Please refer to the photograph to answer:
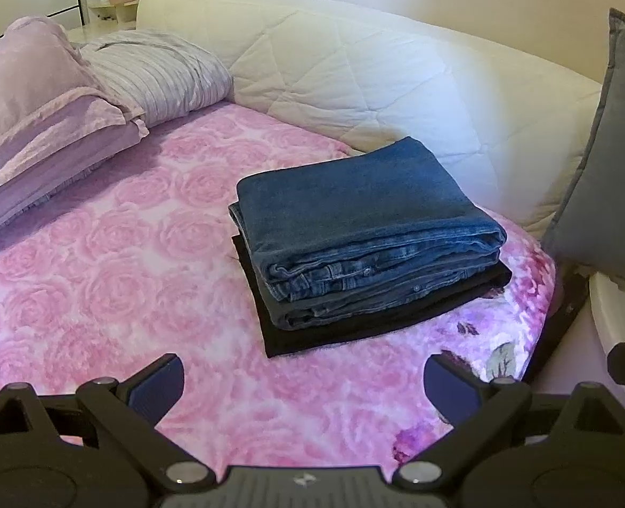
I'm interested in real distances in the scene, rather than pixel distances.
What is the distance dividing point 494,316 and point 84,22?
2.051m

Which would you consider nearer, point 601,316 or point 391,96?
point 601,316

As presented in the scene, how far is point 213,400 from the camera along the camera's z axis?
437 mm

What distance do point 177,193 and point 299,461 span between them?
51.6 cm

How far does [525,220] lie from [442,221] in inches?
10.83

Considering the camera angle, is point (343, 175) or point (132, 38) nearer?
point (343, 175)

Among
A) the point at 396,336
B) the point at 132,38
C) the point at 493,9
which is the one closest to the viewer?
the point at 396,336

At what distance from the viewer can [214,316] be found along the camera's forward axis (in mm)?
525

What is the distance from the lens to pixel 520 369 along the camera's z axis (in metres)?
0.472

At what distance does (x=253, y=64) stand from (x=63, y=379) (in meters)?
0.757

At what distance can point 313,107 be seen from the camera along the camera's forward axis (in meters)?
0.799

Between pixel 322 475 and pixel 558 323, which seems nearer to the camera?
pixel 322 475

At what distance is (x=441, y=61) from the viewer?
2.069ft

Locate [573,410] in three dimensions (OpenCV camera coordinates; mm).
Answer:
(60, 35, 71)

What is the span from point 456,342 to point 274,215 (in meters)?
0.285

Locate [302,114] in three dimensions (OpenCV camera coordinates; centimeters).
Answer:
(-2.1, -30.1, 82.4)

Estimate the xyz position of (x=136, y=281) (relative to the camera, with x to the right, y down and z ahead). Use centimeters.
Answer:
(-26.5, 4.0, 56.0)

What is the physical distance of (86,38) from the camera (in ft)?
4.227

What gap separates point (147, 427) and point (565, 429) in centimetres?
8.8

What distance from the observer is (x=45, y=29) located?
2.014 feet

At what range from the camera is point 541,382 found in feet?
2.524

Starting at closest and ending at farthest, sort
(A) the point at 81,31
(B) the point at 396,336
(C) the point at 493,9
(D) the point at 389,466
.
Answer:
(D) the point at 389,466 < (B) the point at 396,336 < (C) the point at 493,9 < (A) the point at 81,31

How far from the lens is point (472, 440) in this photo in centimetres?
6.9
